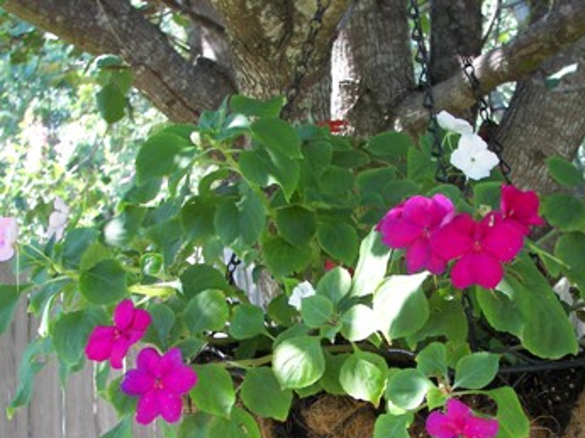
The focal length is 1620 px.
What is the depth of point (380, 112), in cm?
192.4
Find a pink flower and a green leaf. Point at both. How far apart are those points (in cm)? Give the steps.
Pink flower: pixel (477, 248), depth ≈ 111.8 cm
Green leaf: pixel (401, 306), depth ≈ 114.2 cm
Difference in the image plane ≈ 6.6 cm
Depth difference = 114.2 − 111.8 = 2.4 cm
Straight-line distance = √(difference in the image plane² + depth difference²) = √(6.6² + 2.4²) = 7.0 cm
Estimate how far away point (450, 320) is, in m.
1.253
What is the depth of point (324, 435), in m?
1.363
